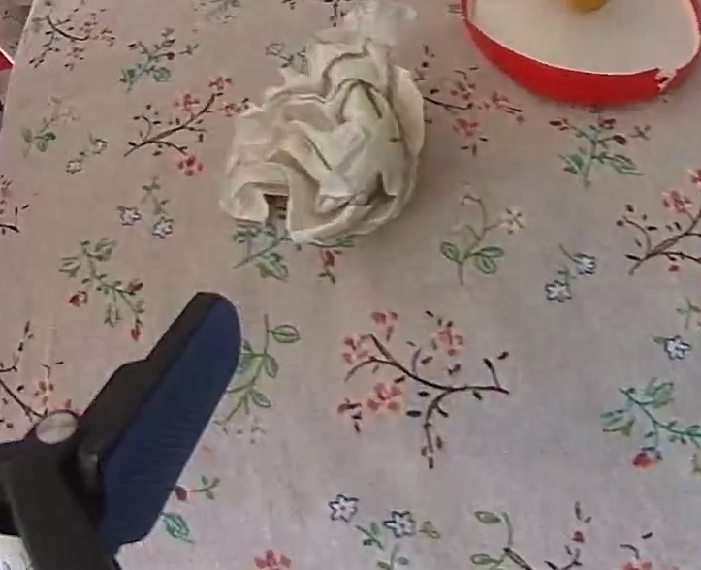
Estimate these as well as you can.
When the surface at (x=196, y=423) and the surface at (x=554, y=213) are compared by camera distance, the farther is the surface at (x=554, y=213).
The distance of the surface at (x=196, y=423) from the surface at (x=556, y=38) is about 22.7 centimetres.
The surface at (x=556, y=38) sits 23.9 centimetres from the camera.
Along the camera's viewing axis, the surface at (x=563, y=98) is 22.9 centimetres out.
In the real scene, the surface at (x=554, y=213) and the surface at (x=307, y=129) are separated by 9.5 centimetres, point to point.
